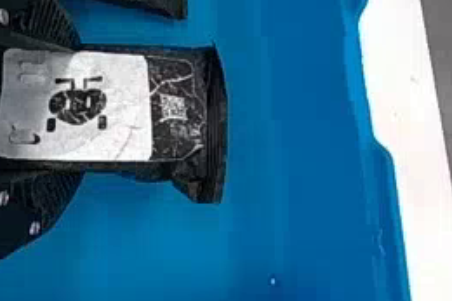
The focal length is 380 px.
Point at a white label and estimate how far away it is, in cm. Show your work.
Location: (73, 115)
Endpoints: (71, 161), (75, 55)
Size in the image = sqrt((75 - 71)^2 + (161 - 55)^2) = 106 px
True size ≈ 4.7 cm
Distance from the camera = focal length * true size / size in the image = 380 * 4.7 / 106 = 16.8 cm
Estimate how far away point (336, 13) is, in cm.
22.3
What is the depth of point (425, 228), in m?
0.317
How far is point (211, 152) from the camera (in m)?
0.177
